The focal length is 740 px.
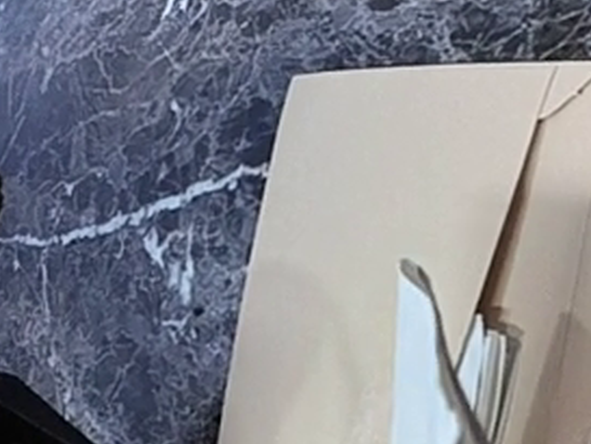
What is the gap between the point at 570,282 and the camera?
148mm

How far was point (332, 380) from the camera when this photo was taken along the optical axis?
7.58 inches

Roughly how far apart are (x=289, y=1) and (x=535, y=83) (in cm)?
11.1

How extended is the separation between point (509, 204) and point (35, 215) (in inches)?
11.46

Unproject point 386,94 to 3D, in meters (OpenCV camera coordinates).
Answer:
(0.025, -0.035, 0.203)

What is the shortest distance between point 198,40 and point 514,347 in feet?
0.620

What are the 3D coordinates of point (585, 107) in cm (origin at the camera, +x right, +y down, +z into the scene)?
(6.4, -2.6, 15.5)

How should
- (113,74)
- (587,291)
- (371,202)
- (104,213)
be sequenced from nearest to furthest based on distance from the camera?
(587,291) → (371,202) → (104,213) → (113,74)

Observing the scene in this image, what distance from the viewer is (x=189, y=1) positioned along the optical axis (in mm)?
305

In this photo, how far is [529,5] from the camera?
0.174m

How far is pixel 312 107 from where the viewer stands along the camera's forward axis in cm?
22.5

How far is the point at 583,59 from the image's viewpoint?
16.0 cm

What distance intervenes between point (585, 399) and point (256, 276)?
0.113 metres

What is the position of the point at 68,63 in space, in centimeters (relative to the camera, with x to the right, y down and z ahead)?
(-12.7, -8.7, 39.4)

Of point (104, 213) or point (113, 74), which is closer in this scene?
point (104, 213)

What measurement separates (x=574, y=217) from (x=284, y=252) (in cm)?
9.4

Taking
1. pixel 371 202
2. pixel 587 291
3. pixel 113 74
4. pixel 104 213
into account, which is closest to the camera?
pixel 587 291

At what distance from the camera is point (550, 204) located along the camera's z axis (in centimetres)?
15.6

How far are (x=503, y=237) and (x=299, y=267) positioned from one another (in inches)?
2.67

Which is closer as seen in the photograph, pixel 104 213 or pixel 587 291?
pixel 587 291

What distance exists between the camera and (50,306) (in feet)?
1.145

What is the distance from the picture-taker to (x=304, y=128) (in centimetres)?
22.6

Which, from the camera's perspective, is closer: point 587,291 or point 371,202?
point 587,291
